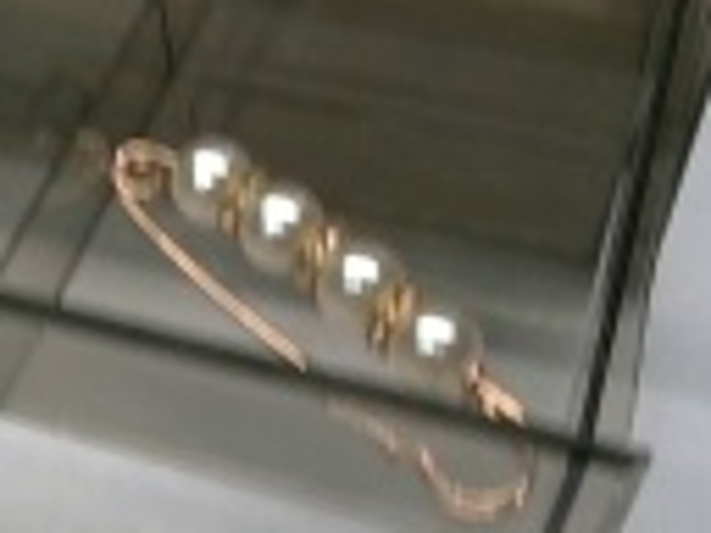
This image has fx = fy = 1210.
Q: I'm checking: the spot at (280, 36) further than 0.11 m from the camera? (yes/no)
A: yes
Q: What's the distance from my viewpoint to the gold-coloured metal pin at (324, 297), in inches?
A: about 6.3 in
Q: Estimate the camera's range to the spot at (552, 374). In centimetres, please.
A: about 20.3 cm
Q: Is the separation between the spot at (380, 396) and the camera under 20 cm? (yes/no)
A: yes
